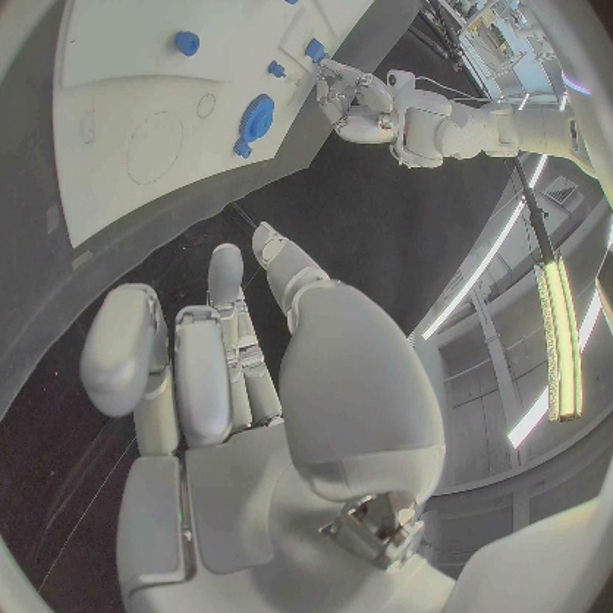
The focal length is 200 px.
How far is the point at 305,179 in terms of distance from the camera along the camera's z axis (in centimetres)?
91.4

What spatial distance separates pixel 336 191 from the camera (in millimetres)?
939

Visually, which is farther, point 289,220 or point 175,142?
point 289,220

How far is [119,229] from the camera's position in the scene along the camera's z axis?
14.3 cm

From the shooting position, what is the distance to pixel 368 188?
3.071ft

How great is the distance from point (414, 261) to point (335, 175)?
0.61m

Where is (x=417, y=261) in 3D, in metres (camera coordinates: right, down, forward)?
(0.664, -0.212, 1.076)

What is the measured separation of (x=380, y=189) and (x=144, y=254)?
104.6 cm

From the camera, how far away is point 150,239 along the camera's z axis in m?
0.21

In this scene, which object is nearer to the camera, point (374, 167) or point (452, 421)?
point (374, 167)

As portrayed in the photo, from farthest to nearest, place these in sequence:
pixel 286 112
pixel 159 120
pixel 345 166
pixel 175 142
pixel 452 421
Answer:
pixel 452 421 → pixel 345 166 → pixel 286 112 → pixel 175 142 → pixel 159 120

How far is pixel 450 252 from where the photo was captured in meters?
1.06

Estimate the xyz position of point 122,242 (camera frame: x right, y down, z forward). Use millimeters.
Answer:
(-207, -59, 158)

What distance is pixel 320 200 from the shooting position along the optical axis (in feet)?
3.12

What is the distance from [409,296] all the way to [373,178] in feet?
2.00

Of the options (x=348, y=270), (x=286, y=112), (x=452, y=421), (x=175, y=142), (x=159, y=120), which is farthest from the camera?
(x=452, y=421)

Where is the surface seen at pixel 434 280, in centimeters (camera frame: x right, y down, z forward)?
(82.2, -13.0, 112.0)

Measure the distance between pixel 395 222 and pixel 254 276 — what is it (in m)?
0.78

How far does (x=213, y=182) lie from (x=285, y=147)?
0.23m

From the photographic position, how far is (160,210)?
0.19 meters

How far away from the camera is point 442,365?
2.32 meters

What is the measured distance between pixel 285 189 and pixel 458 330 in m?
2.69
